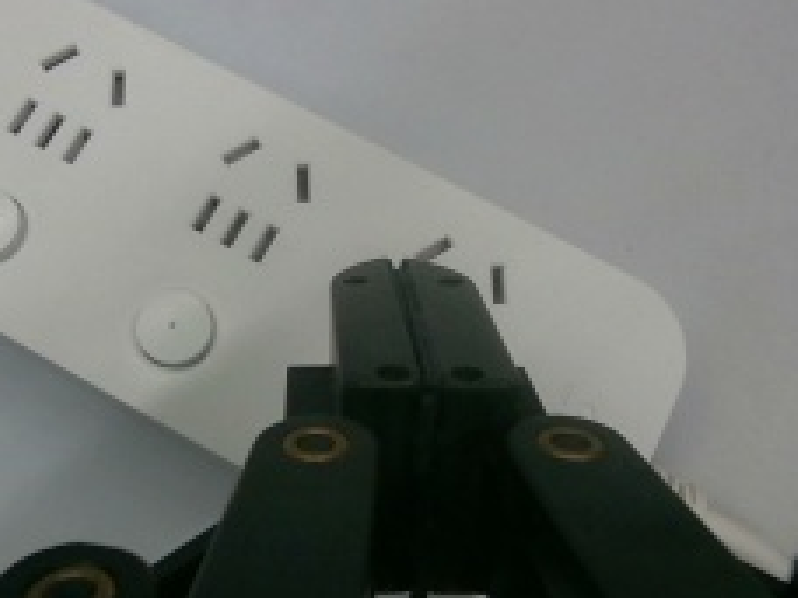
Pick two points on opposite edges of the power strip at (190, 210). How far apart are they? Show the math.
Actual span ≈ 6.7 cm
Opposite edges: (100, 387), (255, 85)
Apparent span = √((255 − 100)² + (387 − 85)²) = 339 px
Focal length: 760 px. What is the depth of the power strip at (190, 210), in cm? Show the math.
Depth = focal length × actual span / apparent span = 760 × 6.7 / 339 = 15.0 cm
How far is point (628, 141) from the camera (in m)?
0.18
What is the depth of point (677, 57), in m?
0.19
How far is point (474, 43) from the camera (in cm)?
18.9
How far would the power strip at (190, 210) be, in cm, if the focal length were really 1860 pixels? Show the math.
Depth = focal length × actual span / apparent span = 1860 × 6.7 / 339 = 36.8 cm
